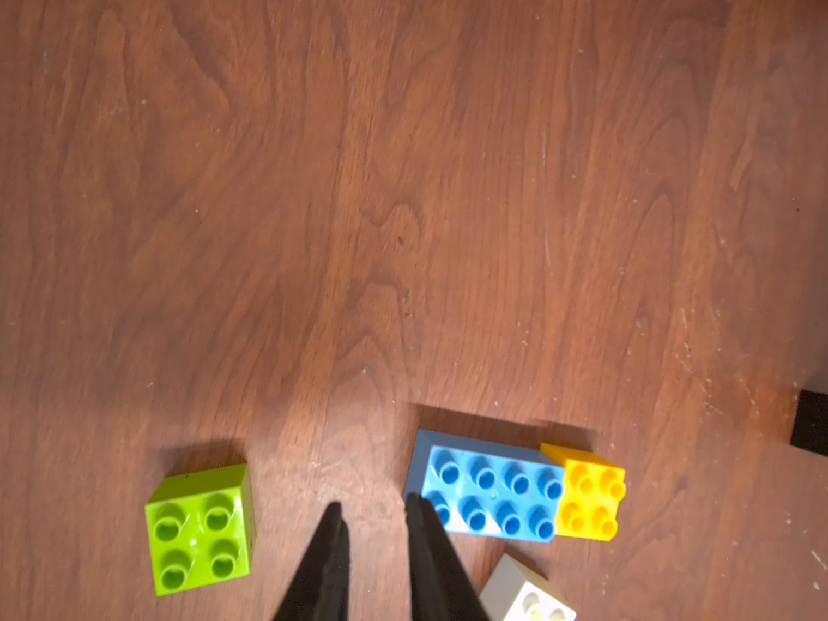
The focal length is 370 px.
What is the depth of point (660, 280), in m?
0.185
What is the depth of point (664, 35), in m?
0.179
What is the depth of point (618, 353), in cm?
18.2
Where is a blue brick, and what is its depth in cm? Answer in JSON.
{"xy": [493, 488], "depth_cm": 15.1}
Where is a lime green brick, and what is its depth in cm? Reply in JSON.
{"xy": [199, 508], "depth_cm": 12.8}
